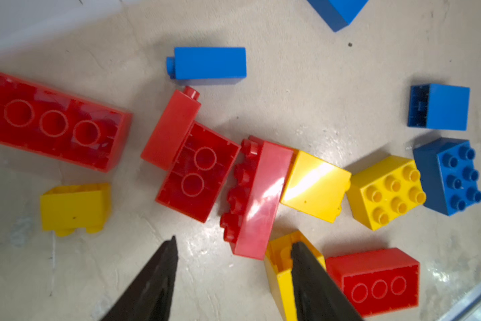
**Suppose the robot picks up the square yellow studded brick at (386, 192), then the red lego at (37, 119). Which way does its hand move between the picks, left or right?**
left

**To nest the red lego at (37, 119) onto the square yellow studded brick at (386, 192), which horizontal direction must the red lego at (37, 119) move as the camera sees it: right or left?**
right

